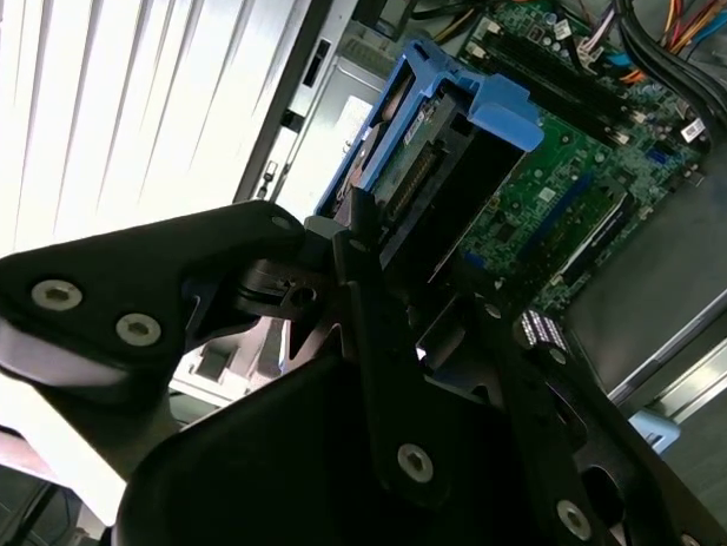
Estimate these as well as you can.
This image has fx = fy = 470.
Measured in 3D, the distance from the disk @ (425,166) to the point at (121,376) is 94 millimeters.
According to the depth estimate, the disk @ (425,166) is 130 millimeters from the camera.
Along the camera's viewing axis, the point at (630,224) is 464 millimeters out.
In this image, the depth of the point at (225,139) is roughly 454 millimeters.
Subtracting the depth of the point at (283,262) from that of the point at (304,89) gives 165 millimeters.
